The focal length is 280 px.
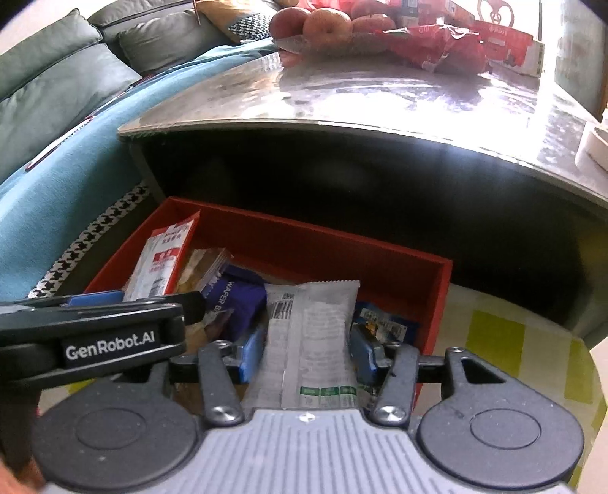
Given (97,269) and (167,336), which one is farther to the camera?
(97,269)

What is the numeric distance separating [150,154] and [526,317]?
1.521 feet

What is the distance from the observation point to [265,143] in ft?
0.69

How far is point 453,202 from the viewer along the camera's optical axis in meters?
0.17

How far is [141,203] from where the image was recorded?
36.1 cm

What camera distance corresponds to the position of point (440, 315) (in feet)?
0.49

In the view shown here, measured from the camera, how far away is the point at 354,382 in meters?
0.12

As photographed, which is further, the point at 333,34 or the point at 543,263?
the point at 333,34

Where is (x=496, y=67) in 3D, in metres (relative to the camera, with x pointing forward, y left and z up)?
(0.352, -0.371, 0.385)

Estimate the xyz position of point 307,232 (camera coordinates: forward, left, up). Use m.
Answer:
(0.213, -0.002, 0.025)

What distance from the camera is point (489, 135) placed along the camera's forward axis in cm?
14.8

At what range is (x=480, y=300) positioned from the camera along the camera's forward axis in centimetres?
21.9

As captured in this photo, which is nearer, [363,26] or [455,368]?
[455,368]

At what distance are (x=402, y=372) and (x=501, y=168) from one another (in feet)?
0.47

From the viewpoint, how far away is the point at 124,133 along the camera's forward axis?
273mm

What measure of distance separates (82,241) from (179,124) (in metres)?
0.20

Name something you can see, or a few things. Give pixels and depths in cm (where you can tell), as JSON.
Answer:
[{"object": "grey-white packet", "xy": [312, 323]}, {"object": "purple wafer pack", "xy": [236, 300], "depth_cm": 24.4}, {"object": "blue packet", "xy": [384, 326], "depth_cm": 21.0}]

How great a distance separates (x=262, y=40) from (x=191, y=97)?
3.131ft
